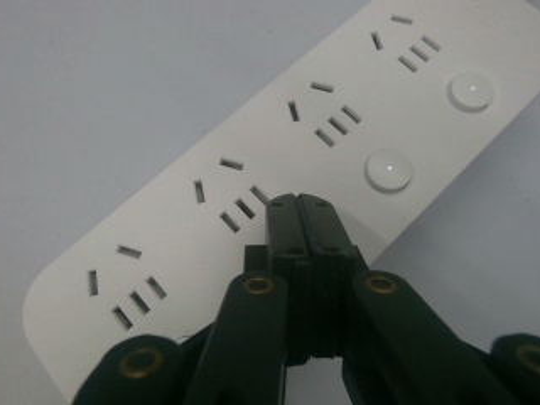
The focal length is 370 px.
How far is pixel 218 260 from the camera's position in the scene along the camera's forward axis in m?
0.109

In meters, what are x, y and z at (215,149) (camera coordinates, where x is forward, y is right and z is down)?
(0.120, -0.018, -0.017)

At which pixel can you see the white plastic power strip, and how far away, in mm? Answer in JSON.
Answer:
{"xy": [338, 134], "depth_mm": 122}

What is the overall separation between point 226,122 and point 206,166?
17 mm

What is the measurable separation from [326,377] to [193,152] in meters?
0.089

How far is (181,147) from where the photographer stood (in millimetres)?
154

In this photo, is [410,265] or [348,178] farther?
[410,265]

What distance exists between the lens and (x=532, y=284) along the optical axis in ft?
0.457

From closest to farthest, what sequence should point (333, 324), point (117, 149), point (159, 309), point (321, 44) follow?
1. point (333, 324)
2. point (159, 309)
3. point (321, 44)
4. point (117, 149)

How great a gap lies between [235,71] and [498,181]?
0.120 m

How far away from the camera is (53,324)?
0.103 metres

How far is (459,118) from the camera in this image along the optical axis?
0.124 meters

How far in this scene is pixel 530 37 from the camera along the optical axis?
133 millimetres

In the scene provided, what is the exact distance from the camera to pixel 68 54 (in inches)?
6.58

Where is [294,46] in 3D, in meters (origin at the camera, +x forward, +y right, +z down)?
(0.170, 0.011, -0.072)

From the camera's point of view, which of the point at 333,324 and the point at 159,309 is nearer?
the point at 333,324

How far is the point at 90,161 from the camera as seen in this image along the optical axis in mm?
152

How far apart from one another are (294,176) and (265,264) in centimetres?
4.1
